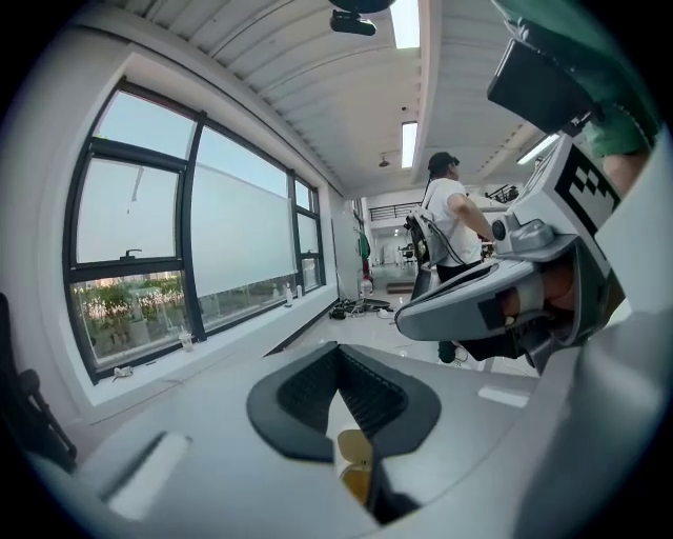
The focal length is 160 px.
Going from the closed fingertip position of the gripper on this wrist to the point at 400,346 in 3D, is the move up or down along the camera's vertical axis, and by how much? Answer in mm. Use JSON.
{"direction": "down", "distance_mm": 756}

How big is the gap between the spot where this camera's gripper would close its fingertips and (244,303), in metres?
1.860

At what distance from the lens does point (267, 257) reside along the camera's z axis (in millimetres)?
2010

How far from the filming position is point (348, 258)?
3197 mm

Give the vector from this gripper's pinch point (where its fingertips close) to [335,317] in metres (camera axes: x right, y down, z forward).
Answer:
(0.021, 0.729, 2.356)

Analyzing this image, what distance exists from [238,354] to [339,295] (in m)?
2.424

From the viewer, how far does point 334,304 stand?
124.28 inches

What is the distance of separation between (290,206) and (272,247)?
2.751 ft

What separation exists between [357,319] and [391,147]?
10.034ft

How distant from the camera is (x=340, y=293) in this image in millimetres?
3331

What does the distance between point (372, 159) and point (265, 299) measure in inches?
126.26

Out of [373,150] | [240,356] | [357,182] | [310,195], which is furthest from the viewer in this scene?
[357,182]

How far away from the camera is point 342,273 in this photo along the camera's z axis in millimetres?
3262

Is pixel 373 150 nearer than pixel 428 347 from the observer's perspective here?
No

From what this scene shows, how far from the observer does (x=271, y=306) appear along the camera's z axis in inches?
77.14

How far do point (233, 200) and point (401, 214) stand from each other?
5033mm

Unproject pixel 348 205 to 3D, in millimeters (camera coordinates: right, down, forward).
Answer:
(452, -1957, 4781)

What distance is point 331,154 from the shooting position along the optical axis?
258.9cm

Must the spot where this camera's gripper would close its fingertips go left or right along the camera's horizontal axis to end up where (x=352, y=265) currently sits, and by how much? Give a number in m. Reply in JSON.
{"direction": "right", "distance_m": 0.366}

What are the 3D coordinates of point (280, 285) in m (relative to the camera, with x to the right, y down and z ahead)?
(-0.777, 0.254, 2.223)

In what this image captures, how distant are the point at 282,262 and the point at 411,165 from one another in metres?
2.817

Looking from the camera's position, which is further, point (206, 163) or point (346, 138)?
point (346, 138)

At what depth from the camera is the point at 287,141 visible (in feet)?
6.197

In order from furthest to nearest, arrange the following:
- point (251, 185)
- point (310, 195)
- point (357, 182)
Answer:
point (357, 182), point (310, 195), point (251, 185)

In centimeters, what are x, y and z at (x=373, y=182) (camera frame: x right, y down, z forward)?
(105.6, -228.2, 388.0)

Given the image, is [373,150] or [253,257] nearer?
[253,257]

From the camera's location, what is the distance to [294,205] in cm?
255.2
